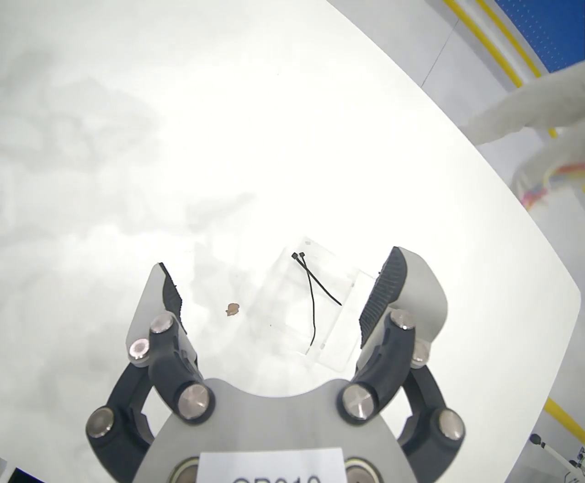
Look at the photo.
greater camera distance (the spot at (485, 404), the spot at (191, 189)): spot at (485, 404)
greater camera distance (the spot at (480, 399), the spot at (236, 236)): spot at (480, 399)
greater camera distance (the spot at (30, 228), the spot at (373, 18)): spot at (373, 18)
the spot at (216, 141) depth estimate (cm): 21.9
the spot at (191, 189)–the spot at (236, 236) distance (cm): 6.2
